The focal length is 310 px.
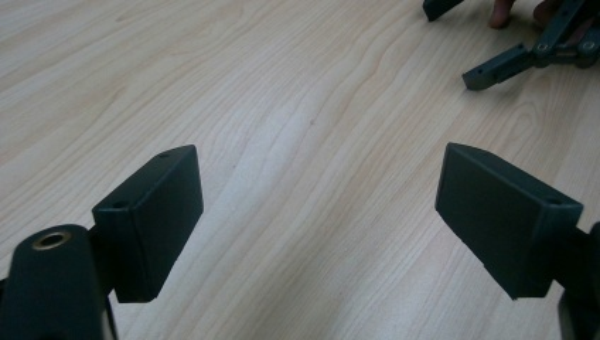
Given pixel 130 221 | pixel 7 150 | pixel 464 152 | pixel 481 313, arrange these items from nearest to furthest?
pixel 130 221, pixel 464 152, pixel 481 313, pixel 7 150

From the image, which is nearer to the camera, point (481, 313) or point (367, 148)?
point (481, 313)

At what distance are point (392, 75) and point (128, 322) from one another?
0.24 meters

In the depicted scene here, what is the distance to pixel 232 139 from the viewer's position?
20.6 cm

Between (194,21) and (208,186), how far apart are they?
153mm

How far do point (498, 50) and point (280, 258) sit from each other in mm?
260

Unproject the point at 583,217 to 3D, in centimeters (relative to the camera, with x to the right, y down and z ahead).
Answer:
(18.4, 3.1, 19.8)

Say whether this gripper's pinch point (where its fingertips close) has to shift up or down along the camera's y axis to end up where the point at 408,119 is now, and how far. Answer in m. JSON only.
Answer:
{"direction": "up", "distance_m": 0.032}

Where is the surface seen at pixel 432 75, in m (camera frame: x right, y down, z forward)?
(0.107, -0.077, 0.248)

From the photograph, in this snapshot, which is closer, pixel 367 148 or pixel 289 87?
pixel 367 148

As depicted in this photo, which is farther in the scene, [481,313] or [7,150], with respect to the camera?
[7,150]

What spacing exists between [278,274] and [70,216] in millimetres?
125

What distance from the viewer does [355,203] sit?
19.1cm

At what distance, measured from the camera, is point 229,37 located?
251 millimetres

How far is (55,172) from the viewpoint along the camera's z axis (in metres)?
0.19

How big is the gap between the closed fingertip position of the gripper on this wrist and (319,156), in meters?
0.10

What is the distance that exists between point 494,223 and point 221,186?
149mm

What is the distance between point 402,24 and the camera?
0.900 feet

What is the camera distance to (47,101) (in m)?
0.21

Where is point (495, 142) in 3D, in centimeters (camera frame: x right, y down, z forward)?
(14.2, -2.0, 22.2)

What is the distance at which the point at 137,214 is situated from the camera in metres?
0.07

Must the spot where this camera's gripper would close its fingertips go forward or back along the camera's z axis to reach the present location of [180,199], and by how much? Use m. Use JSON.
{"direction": "back", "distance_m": 0.018}

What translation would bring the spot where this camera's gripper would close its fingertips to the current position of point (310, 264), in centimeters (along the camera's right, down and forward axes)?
(0.1, 5.7, 6.5)

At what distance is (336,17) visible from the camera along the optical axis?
0.892ft

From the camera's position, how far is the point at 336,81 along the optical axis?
0.24 m

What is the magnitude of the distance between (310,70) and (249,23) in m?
0.07

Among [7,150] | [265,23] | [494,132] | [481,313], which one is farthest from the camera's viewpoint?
[265,23]
